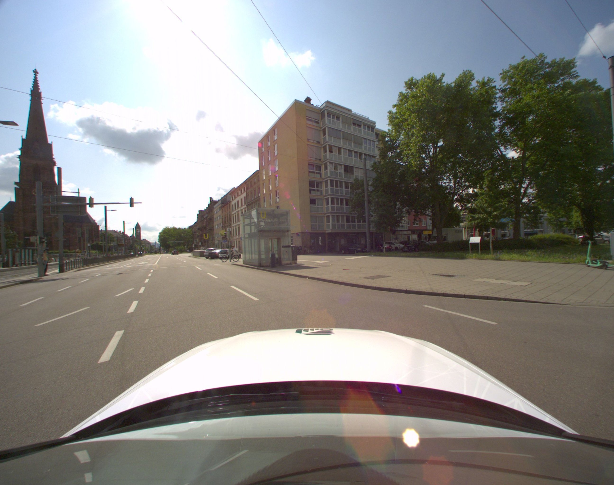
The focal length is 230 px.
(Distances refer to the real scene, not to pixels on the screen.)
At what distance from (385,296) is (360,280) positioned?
2.42 metres

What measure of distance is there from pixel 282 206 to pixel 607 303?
35586mm

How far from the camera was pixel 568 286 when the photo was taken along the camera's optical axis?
284 inches

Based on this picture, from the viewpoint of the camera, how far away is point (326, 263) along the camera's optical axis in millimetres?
18259

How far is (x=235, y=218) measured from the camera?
209 ft

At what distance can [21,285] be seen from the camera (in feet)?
41.3

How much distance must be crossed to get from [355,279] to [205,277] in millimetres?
8180

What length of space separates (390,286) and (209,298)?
6.02 metres

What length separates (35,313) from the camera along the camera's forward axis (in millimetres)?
6374

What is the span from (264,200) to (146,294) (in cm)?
3878

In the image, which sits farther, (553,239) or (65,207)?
(553,239)

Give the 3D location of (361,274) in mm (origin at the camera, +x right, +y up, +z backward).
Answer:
(2460, -1598, -11291)

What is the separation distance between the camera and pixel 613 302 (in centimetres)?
545

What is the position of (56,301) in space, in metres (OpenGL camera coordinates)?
(-8.73, -2.05, -7.87)

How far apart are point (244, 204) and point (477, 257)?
5032 centimetres

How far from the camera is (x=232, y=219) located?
6585cm

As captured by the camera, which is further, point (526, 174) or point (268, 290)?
point (526, 174)

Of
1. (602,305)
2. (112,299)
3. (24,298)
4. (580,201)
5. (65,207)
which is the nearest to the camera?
(602,305)

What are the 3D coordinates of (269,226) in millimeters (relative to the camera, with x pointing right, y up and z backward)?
(-3118, 1127, -17300)

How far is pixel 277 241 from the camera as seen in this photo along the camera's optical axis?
59.2ft

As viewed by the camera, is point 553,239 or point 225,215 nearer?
point 553,239

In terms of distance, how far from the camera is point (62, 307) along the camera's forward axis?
22.8ft

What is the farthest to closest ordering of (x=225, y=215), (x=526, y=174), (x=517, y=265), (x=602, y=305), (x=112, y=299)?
1. (x=225, y=215)
2. (x=526, y=174)
3. (x=517, y=265)
4. (x=112, y=299)
5. (x=602, y=305)
